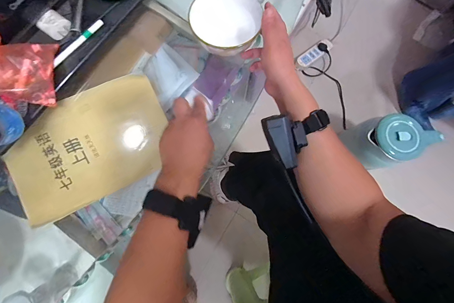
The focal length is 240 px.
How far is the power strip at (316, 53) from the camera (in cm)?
96.9
